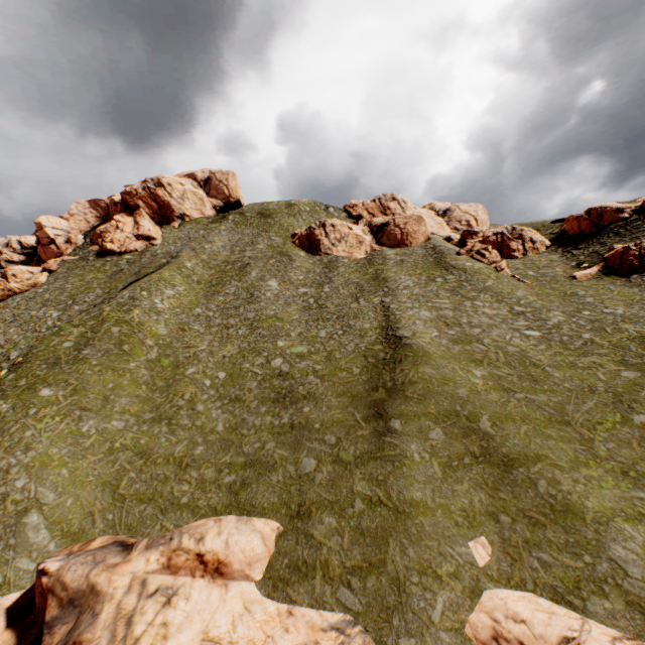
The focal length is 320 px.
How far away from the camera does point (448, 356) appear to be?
27828 mm

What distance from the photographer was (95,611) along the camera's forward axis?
13.6 m

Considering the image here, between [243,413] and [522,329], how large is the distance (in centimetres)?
2763

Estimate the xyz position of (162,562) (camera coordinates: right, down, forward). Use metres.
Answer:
(-7.76, 11.68, 15.67)

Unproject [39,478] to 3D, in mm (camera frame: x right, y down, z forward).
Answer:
(-18682, 10290, 21312)

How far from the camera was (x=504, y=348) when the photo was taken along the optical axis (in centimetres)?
2878

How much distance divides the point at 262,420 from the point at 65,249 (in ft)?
226

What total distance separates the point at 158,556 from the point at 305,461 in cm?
940

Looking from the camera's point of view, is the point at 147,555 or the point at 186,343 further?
the point at 186,343

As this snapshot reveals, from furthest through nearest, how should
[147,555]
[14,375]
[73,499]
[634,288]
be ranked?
[634,288] → [14,375] → [73,499] → [147,555]

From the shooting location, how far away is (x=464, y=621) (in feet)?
42.9

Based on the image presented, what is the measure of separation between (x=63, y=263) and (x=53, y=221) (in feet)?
42.8

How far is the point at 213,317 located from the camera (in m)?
41.7

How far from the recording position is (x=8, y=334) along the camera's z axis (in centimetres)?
4700

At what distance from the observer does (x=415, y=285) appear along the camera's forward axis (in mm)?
41188

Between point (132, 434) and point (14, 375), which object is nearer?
point (132, 434)

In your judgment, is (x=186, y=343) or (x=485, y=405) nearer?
(x=485, y=405)

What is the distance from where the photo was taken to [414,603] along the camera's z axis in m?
13.8

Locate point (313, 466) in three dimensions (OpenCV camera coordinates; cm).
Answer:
(-57, 949, 2131)

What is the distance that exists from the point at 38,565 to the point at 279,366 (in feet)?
67.4

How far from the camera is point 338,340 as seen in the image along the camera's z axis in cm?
3441

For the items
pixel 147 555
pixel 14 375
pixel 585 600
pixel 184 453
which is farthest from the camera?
pixel 14 375

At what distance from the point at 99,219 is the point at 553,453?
9048cm
